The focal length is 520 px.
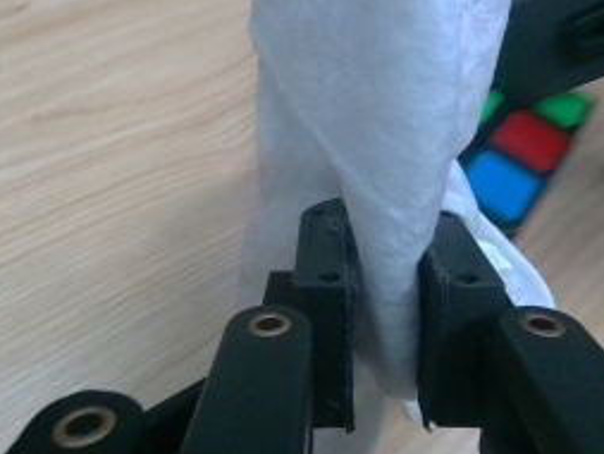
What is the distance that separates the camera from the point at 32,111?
0.177 m

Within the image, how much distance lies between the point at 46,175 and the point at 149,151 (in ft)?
0.104

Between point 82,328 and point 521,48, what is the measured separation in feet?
0.422

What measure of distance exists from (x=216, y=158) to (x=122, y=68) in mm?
55

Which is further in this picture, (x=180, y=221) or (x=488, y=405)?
(x=180, y=221)

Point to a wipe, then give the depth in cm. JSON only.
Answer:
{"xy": [383, 120], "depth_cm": 5.7}

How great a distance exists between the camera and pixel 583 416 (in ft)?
0.137

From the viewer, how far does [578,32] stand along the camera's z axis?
4.22 inches

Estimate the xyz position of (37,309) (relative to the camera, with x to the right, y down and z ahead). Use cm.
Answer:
(-7.0, 2.2, 14.0)

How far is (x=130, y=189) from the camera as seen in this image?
0.540ft

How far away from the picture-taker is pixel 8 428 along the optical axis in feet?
0.406

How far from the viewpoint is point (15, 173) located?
0.534ft

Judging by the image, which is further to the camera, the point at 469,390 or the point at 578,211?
the point at 578,211

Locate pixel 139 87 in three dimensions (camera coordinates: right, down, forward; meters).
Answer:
(-0.058, -0.050, 0.189)

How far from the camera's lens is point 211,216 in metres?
0.163

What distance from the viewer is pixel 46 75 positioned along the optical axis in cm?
18.7

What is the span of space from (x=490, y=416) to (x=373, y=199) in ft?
0.097

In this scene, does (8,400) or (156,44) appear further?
(156,44)
